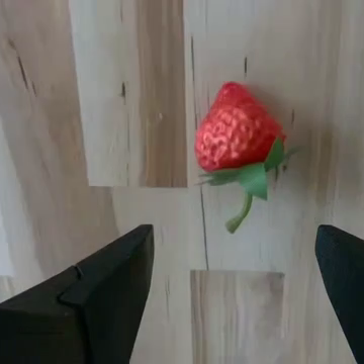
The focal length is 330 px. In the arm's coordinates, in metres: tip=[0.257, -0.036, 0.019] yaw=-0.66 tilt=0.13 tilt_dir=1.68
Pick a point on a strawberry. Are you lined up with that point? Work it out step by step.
Strawberry: pixel (236, 129)
Going straight down, the gripper lands at: (243, 206)
Gap right in the picture ≈ -0.003 m
Gap up in the picture ≈ 0.037 m
Picture right, in the arm's axes = (cos(yaw), sin(yaw)) = (cos(-0.66), sin(-0.66)) = (0.790, -0.613)
Picture up, in the arm's axes = (-sin(yaw), cos(yaw)) = (0.613, 0.790)
Move = gap right × picture right + gap up × picture up = -0.003 × (0.790, -0.613) + 0.037 × (0.613, 0.790) = (0.020, 0.031) m
Goal = tip + move = (0.257, -0.036) + (0.020, 0.031) = (0.277, -0.005) m
Length of the move = √(0.020² + 0.031²) = 0.037 m
Lined up (within 0.02 m)? 0.037 ≥ 0.02, so no
